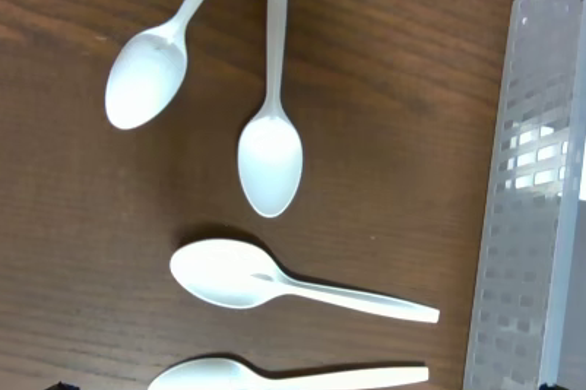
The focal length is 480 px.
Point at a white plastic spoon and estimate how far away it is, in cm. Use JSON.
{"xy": [148, 69], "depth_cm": 26.2}
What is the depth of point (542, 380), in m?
0.224
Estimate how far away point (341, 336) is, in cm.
29.1
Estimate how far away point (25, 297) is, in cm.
25.4
